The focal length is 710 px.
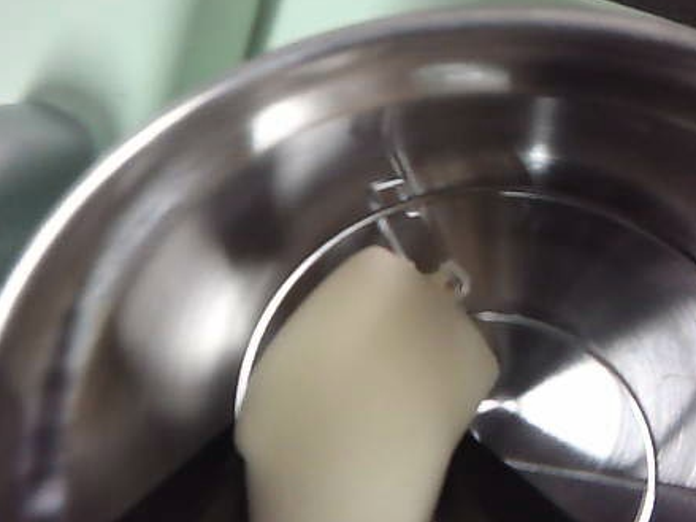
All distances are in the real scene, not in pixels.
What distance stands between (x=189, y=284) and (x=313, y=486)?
0.142ft

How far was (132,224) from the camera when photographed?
10.4 cm

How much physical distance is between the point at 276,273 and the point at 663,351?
74 mm

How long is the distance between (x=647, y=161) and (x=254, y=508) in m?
0.085

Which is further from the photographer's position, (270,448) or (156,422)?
(156,422)

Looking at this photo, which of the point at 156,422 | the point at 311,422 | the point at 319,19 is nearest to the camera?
the point at 311,422

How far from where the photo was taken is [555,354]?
13.9 cm

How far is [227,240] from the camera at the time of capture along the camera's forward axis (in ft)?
0.424

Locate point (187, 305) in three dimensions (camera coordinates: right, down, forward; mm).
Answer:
(-29, 8, 127)

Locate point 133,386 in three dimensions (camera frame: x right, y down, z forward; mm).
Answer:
(-37, 21, 122)

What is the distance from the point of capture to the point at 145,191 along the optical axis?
0.100m

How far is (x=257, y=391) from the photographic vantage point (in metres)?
0.107

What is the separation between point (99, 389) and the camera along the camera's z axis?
0.380 ft

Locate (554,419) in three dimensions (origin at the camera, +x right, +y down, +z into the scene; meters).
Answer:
(0.041, 0.031, 0.142)

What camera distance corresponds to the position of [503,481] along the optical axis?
96mm

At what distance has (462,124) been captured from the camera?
0.413 ft

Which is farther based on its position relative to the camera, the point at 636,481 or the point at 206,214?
the point at 636,481

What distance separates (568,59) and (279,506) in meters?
0.074

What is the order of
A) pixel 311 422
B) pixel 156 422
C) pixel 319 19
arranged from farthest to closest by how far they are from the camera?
pixel 319 19 > pixel 156 422 > pixel 311 422

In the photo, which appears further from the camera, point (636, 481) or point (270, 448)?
point (636, 481)

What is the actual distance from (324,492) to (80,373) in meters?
0.043

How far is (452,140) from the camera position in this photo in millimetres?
129

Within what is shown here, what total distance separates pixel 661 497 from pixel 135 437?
0.100m
